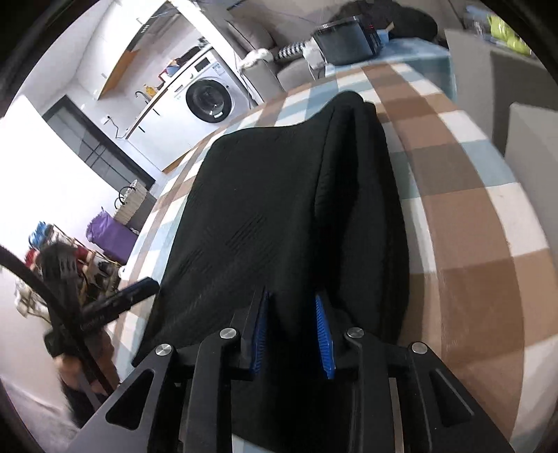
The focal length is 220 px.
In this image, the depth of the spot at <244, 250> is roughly 20.7 centimeters.
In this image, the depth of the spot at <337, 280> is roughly 13.8 centimeters.
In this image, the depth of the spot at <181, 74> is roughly 155.9 centimeters.
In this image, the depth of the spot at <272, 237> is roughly 19.8 centimeters.
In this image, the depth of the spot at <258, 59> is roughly 123.3 centimeters.
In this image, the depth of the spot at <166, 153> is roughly 277.3 centimeters.
